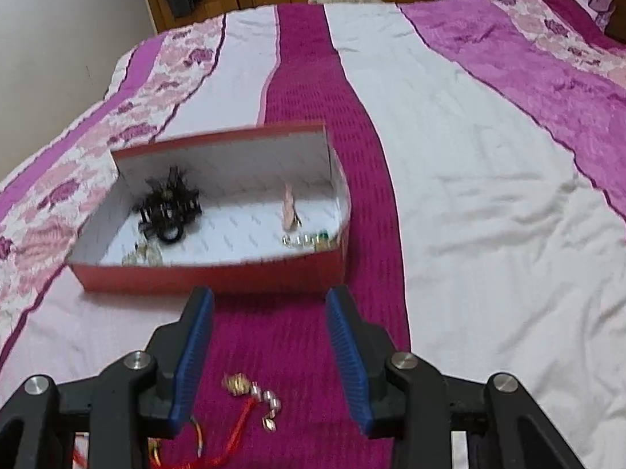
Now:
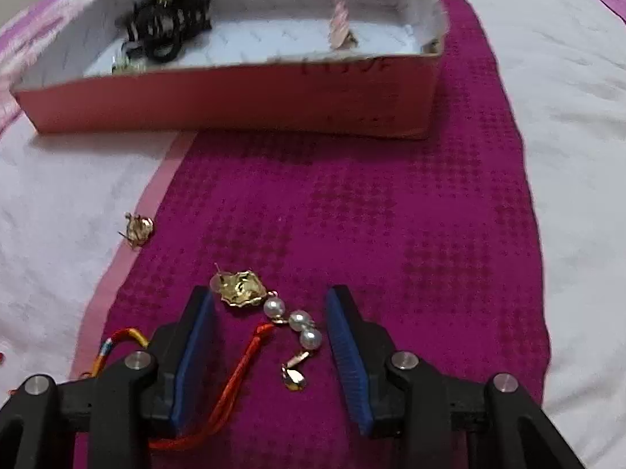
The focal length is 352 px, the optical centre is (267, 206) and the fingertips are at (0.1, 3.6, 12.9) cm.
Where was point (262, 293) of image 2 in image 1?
[249, 384]
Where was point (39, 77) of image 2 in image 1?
[83, 252]
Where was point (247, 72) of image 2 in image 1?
[230, 269]
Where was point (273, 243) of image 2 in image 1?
[253, 362]
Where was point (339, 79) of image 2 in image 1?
[283, 267]
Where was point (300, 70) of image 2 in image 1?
[260, 266]
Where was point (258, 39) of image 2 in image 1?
[235, 224]
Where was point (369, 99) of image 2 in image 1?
[302, 275]
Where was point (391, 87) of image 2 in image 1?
[315, 268]
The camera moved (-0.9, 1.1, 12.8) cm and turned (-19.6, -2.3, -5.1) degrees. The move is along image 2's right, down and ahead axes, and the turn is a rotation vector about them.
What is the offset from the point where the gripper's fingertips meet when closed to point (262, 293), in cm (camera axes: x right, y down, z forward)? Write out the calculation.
In image 1: (249, 384)
Lens distortion: too large to triangulate
Depth ≈ 12.9 cm
Right of the camera = (x - centre x) * depth / focal length = (262 - 267) * 12.9 / 352 = -0.2 cm
Down from the camera = (y - centre y) * depth / focal length = (293 - 206) * 12.9 / 352 = 3.2 cm
Offset = (right, down, depth) - fingertips = (-0.2, 3.2, 12.9) - (0.1, 3.6, 12.9) = (-0.3, -0.4, 0.0) cm
Is that point where the fingertips would close? yes
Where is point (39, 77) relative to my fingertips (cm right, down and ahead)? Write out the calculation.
In image 1: (83, 252)
Lens distortion: too large to triangulate
Depth ≈ 21.9 cm
Right of the camera ≈ -17.9 cm
Down from the camera ≈ -10.1 cm
Offset = (right, down, depth) - fingertips = (-17.9, -10.1, 21.9) - (0.1, 3.6, 12.9) = (-18.0, -13.7, 9.0) cm
Is that point where the fingertips would close? no
